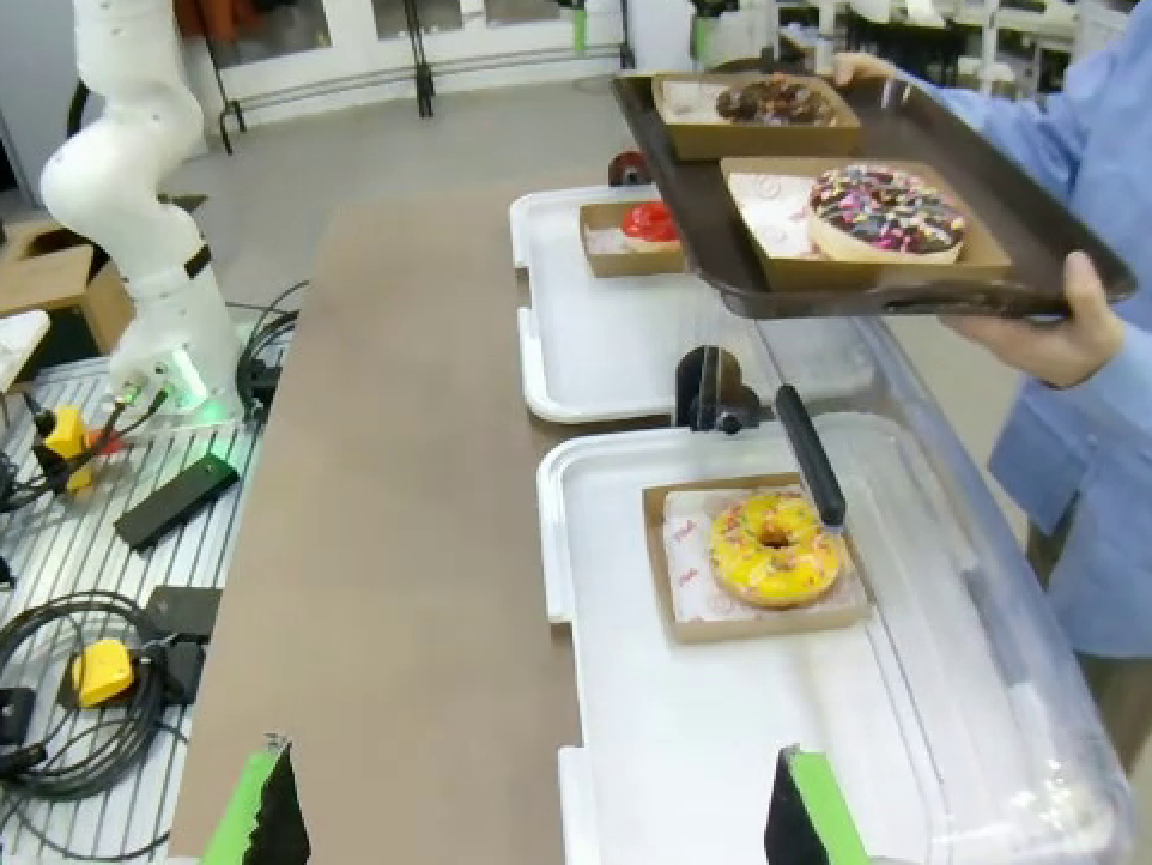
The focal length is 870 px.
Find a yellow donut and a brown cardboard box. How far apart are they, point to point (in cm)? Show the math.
Yellow donut: pixel (772, 552), depth ≈ 57.2 cm
Brown cardboard box: pixel (820, 617), depth ≈ 55.0 cm
Gap in the image plane ≈ 5.1 cm
Depth gap = 57.2 - 55.0 = 2.2 cm
Total distance = √(gap in the image plane² + depth gap²) = √(5.1² + 2.2²) = 5.6 cm
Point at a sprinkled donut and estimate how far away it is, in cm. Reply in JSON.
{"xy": [872, 212], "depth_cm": 45.7}
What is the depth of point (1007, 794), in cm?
29.6
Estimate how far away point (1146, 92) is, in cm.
45.9
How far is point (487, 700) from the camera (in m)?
0.563
